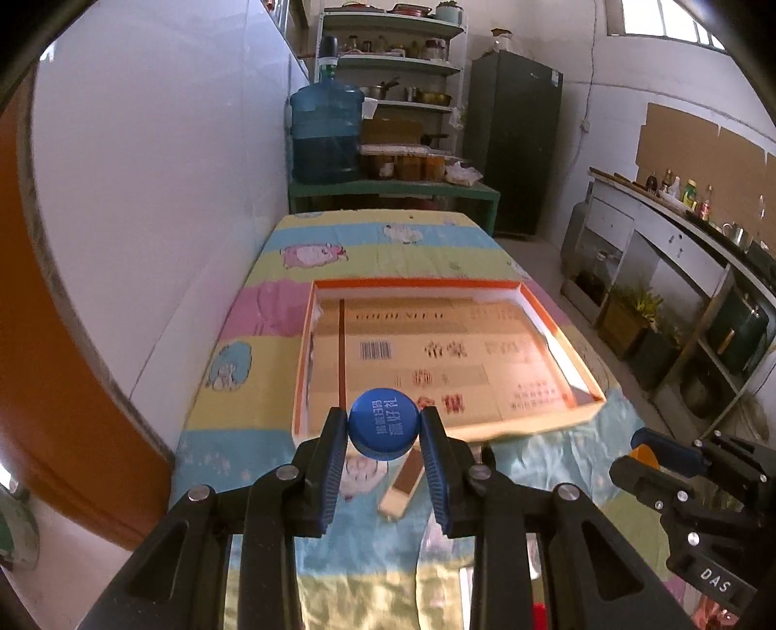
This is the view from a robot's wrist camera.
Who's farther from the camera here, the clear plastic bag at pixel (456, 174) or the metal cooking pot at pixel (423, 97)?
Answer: metal cooking pot
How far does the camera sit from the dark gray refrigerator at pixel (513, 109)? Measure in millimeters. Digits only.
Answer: 1435
